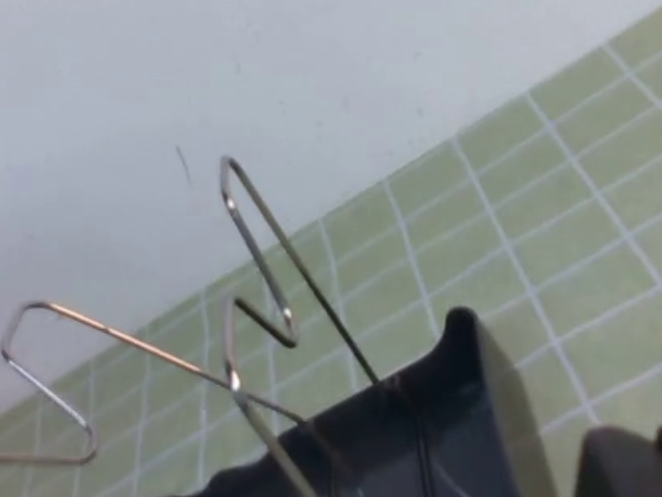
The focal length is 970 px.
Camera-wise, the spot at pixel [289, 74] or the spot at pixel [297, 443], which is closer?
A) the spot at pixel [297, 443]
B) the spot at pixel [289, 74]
A
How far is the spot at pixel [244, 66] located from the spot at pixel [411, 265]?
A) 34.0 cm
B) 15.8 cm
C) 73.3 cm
B
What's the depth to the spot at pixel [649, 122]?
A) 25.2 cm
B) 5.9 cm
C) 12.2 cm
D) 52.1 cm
D
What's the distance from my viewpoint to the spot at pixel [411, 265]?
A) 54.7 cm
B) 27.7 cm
A
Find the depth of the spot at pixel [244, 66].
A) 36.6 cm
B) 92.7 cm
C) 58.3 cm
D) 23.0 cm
C
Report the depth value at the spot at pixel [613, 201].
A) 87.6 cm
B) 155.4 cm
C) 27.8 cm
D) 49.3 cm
D
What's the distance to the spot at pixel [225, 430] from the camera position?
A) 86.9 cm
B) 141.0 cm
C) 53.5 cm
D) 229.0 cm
C
